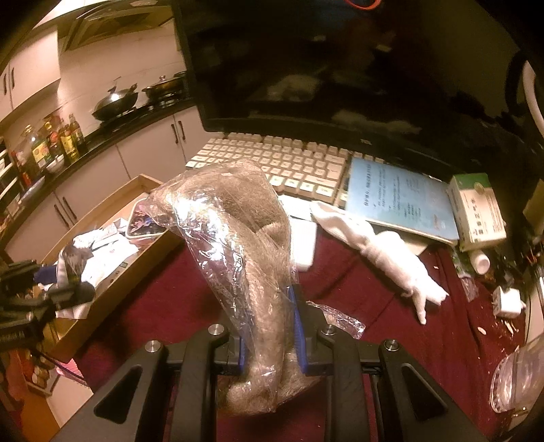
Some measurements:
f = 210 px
| farther one between the spot at (409,209) and the spot at (95,183) | the spot at (95,183) |
| farther object (the spot at (323,327) | the spot at (145,135)) | the spot at (145,135) |
| est. distance the spot at (409,209) to the spot at (401,233) | 3.5 cm |
| distance the spot at (183,294) to the spot at (145,135) | 104.9 cm |
| the spot at (413,213) depth value | 23.1 cm |
| estimated depth of the spot at (183,294) | 21.2 cm |
